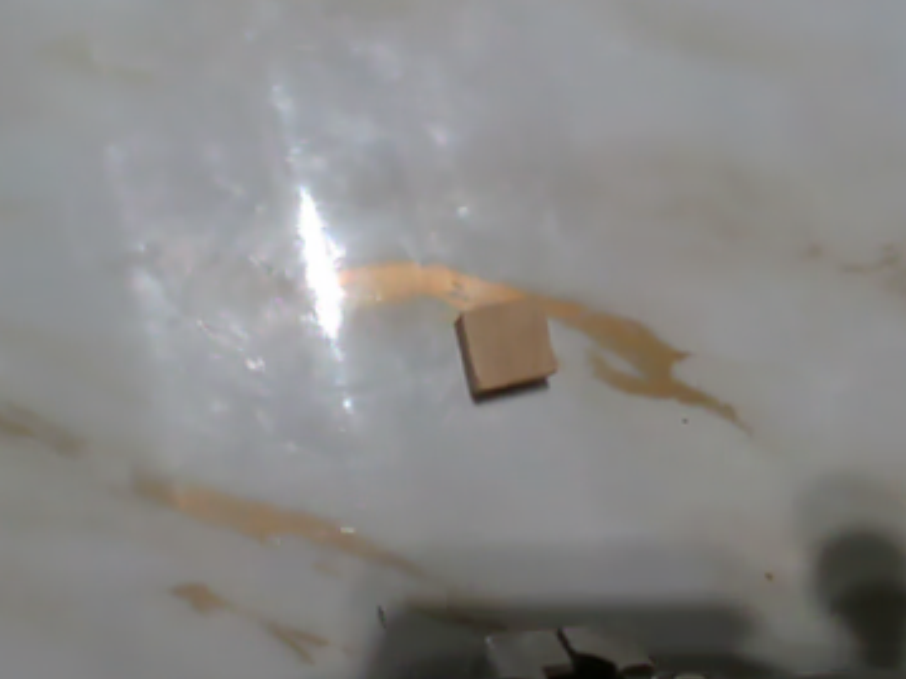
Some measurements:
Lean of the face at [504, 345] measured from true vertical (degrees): 81
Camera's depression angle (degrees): 83
